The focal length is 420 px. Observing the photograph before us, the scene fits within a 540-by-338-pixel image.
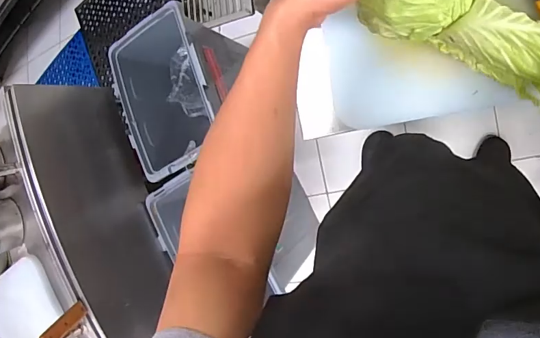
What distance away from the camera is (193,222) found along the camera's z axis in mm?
337

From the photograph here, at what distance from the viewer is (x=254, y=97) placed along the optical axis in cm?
35.2

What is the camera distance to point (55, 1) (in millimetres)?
1860

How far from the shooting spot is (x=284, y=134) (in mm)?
362

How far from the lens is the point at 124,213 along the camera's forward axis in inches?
37.25

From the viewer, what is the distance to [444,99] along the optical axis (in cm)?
46.7

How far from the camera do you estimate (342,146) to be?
1400 millimetres
